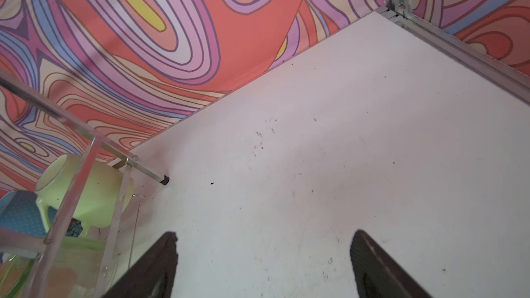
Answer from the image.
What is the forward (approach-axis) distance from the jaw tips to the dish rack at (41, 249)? 7.2 cm
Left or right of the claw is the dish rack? left
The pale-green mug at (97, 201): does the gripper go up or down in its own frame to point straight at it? down
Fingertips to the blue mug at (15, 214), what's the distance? 41.3 cm
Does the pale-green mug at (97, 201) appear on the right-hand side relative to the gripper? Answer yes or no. no
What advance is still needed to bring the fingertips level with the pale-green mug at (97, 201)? 17.5 cm
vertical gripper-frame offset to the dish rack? down 11.0 cm
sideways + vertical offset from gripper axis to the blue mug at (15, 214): left 34.3 cm; down 16.5 cm
